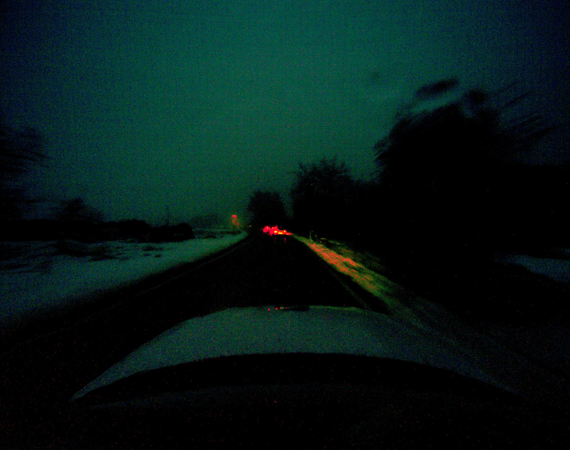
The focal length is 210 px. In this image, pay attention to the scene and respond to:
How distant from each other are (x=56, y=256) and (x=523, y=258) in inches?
753

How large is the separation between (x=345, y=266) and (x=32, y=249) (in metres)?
18.2

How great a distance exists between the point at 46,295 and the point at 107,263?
182 inches

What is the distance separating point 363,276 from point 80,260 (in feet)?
37.4

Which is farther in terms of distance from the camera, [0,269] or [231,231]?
[231,231]

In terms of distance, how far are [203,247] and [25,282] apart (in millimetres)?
9221

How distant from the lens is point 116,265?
808cm

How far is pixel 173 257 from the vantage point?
964 cm

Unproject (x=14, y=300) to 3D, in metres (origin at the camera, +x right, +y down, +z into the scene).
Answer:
(-5.79, 1.60, 4.50)

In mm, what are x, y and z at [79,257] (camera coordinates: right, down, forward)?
(-9284, 1461, 9450)

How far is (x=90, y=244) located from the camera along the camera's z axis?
15.6 m

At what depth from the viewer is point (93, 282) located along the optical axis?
555 cm

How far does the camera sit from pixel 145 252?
11578 millimetres

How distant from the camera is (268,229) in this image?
1691 inches

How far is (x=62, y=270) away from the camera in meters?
7.28

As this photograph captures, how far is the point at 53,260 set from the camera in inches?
332

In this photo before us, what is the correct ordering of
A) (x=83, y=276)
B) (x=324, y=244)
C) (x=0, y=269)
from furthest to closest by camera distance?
(x=324, y=244)
(x=0, y=269)
(x=83, y=276)

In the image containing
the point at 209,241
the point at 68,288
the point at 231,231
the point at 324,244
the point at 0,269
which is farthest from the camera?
the point at 231,231

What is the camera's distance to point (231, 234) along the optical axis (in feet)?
99.6

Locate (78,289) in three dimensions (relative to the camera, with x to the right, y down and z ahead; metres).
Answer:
(-5.05, 1.55, 5.12)

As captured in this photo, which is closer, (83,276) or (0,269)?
(83,276)

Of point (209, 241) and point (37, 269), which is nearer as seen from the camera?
point (37, 269)

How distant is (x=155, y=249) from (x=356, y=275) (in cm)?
1168
